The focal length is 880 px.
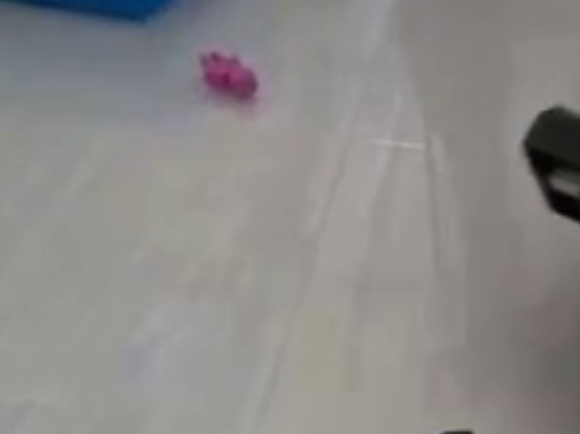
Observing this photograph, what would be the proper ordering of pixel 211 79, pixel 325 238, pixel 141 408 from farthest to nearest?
pixel 211 79, pixel 325 238, pixel 141 408

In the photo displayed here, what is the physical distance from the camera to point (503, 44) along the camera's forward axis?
1.752ft

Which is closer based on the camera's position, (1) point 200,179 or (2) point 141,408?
(2) point 141,408

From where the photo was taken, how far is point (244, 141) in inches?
17.62

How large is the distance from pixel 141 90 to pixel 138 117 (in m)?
0.026

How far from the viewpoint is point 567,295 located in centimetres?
34.1

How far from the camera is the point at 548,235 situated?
0.374m

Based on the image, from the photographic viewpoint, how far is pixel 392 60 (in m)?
0.514

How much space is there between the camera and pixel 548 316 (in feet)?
1.090

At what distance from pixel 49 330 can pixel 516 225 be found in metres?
0.192

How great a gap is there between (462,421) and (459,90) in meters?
0.243

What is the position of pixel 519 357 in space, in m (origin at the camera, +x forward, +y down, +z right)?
(0.315, 0.052, 0.084)

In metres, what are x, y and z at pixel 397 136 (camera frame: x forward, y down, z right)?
(0.447, -0.041, 0.055)

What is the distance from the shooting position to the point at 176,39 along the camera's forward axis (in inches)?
21.26

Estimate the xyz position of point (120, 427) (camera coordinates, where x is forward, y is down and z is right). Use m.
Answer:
(0.302, 0.069, -0.054)

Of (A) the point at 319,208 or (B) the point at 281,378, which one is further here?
(A) the point at 319,208

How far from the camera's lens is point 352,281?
0.357 meters

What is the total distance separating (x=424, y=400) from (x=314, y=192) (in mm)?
136

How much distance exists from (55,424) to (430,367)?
125 millimetres

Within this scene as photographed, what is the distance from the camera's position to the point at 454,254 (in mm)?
367

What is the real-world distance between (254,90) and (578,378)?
0.252 meters

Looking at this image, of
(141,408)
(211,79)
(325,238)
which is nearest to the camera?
(141,408)

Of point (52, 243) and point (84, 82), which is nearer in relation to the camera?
point (52, 243)
